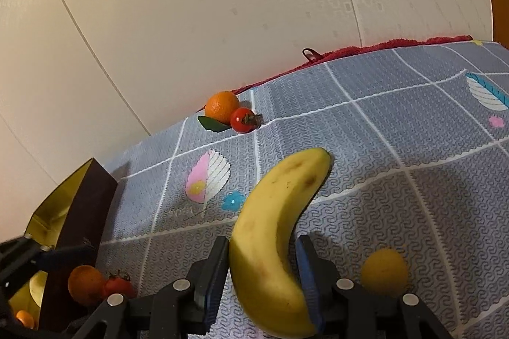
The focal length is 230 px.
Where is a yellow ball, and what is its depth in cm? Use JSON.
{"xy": [384, 272], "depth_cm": 8.7}
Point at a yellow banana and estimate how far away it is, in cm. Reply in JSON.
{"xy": [267, 290], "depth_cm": 9.9}
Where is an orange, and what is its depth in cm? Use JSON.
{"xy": [223, 103], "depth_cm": 23.2}
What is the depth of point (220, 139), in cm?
24.4
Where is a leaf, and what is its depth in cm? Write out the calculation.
Location: (210, 124)
Edges: (198, 120), (227, 129)
Span in pixels = √((227 - 198)² + (129 - 120)²) = 30 px
Actual span ≈ 3.4 cm
Depth = focal length · actual span / span in pixels = 230 · 3.4 / 30 = 26.1 cm
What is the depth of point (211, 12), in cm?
24.2
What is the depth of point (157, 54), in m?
0.28
